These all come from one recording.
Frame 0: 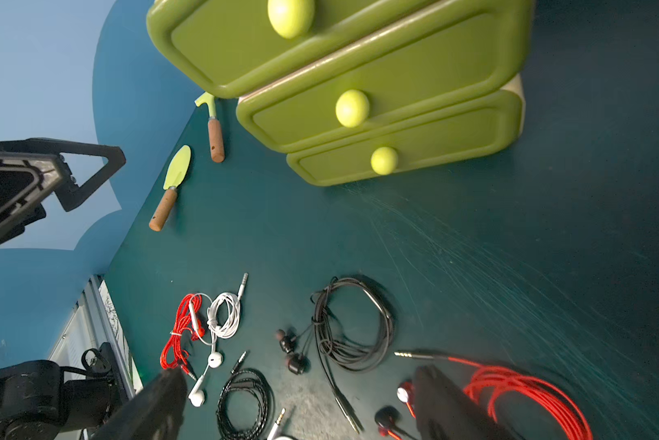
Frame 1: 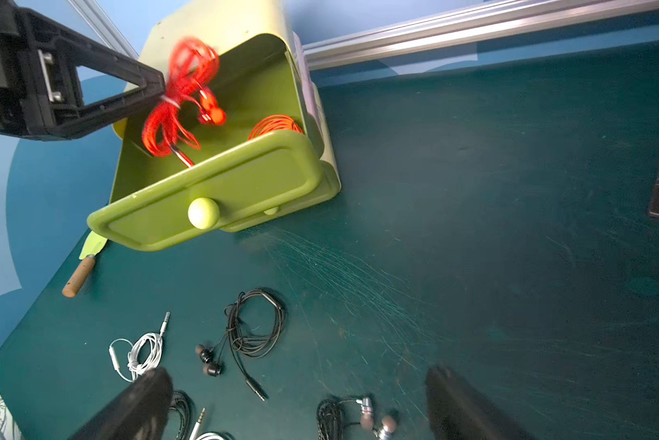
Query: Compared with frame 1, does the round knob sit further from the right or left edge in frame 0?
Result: left
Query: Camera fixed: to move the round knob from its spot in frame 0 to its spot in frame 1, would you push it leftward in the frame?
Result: yes
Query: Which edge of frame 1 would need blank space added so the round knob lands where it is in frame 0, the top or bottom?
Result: bottom
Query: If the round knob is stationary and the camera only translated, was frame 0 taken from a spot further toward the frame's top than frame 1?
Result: no
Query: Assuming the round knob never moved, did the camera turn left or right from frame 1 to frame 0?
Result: left
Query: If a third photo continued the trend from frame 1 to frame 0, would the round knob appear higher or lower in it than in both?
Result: higher
